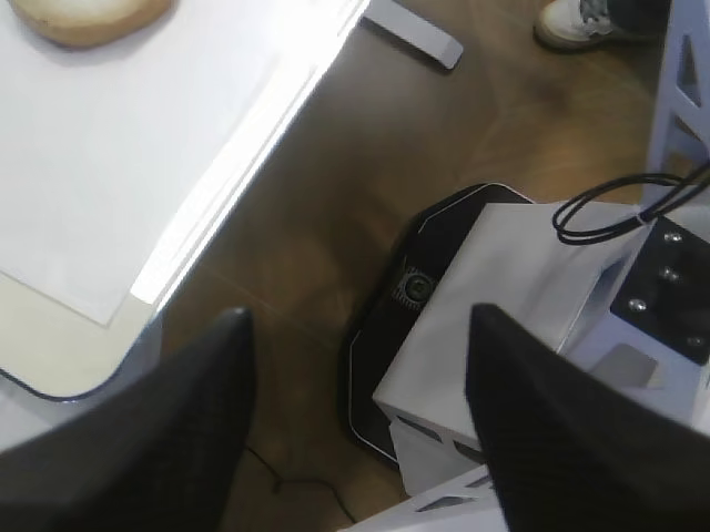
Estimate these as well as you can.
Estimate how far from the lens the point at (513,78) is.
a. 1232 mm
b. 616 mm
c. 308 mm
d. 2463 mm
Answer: a
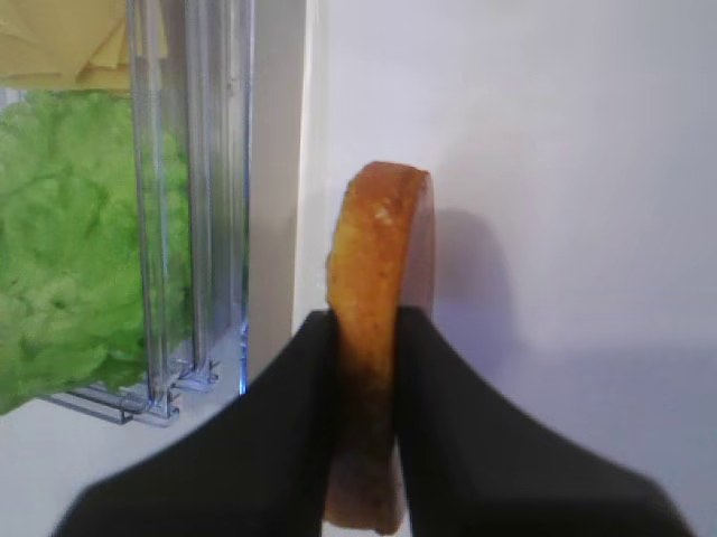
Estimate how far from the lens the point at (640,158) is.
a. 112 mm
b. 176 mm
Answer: b
